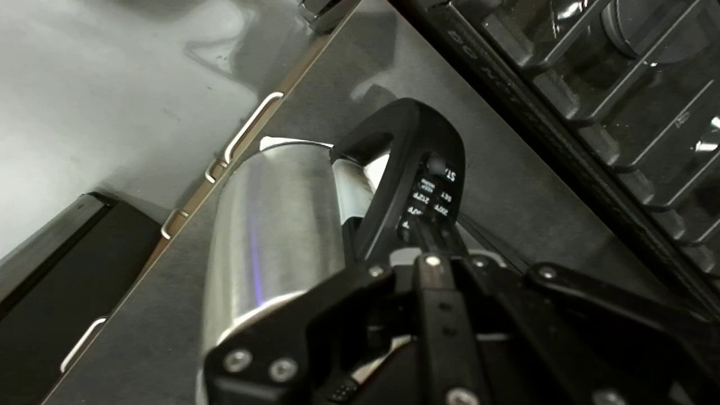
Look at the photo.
* **distant one of the black button panel located at x=430, y=194, the kettle located at x=275, y=219:** kettle
* **depth to the point at x=410, y=112 (centimeters):** 24
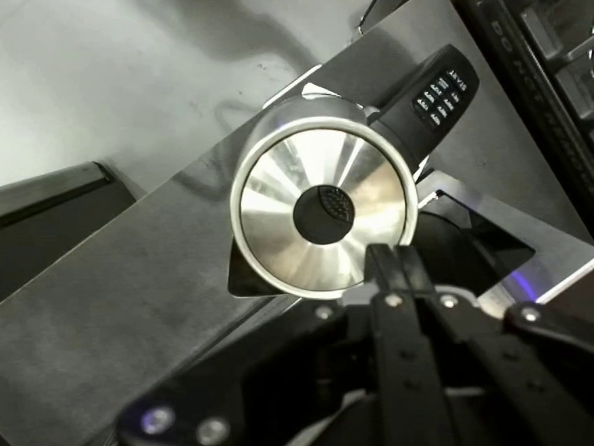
* **distant one of the kettle located at x=279, y=237, the point at x=21, y=55:** point at x=21, y=55
* **depth to the button panel located at x=442, y=98 (centimeters):** 31
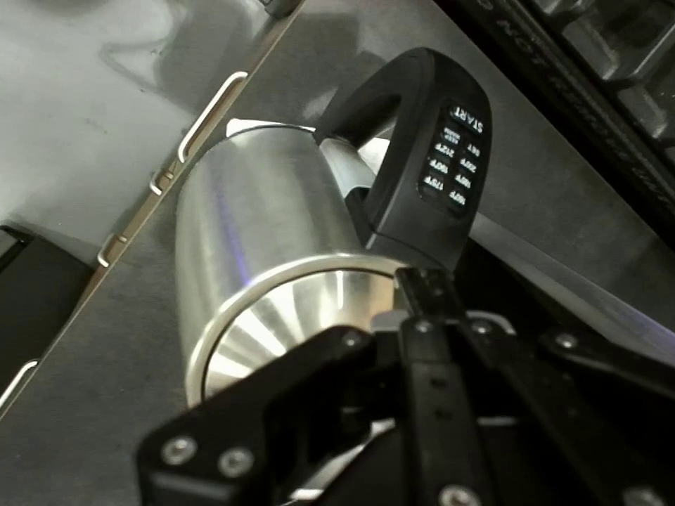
* **distant one of the lid located at x=304, y=312, the point at x=57, y=269:** point at x=57, y=269
* **depth to the point at x=567, y=139 (centimeters):** 45
